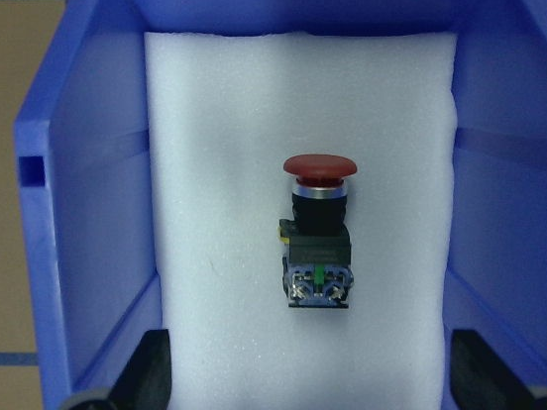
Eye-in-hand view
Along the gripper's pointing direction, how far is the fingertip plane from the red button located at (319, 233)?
about 0.084m
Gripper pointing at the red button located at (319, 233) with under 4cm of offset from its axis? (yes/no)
yes
